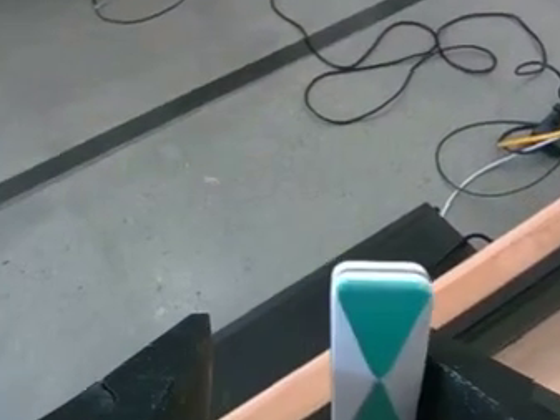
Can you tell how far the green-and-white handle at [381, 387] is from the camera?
Depth: 0.08 meters.
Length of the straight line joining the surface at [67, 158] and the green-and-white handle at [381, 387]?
That's roughly 1.59 meters.
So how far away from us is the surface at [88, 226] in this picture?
1.39 meters from the camera.
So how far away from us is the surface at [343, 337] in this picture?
0.08 meters from the camera.
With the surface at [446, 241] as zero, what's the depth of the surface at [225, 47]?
by 1.07 meters
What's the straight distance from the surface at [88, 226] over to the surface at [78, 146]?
My estimate is 0.29 meters.
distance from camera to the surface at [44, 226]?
Around 1.40 meters.
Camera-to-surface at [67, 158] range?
1.53 meters from the camera.
